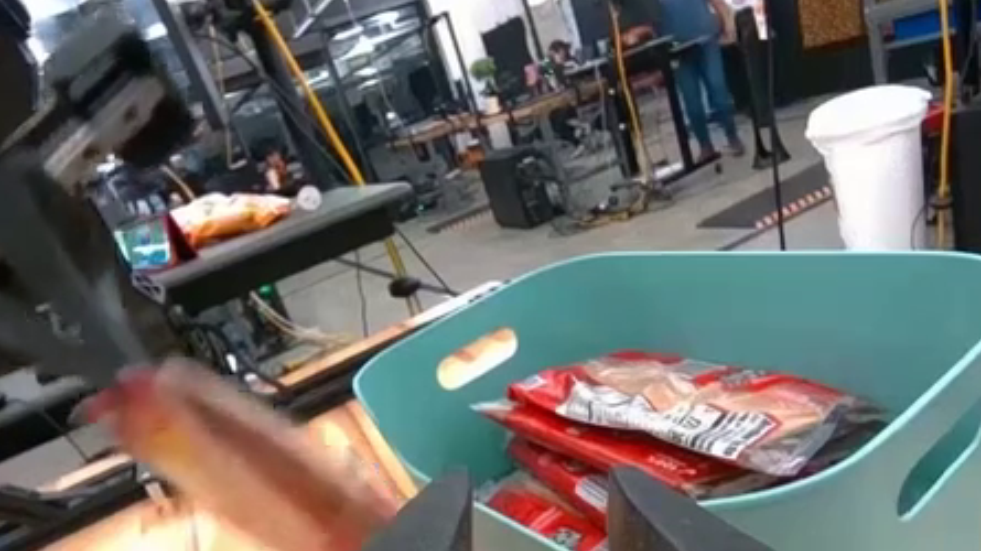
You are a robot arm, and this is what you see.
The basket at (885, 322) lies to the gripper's right.
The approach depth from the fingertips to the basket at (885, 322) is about one hundred ninety-four millimetres.
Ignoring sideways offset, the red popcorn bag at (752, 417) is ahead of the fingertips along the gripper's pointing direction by one hundred seventy-one millimetres.
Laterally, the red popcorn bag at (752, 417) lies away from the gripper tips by ninety-nine millimetres right.
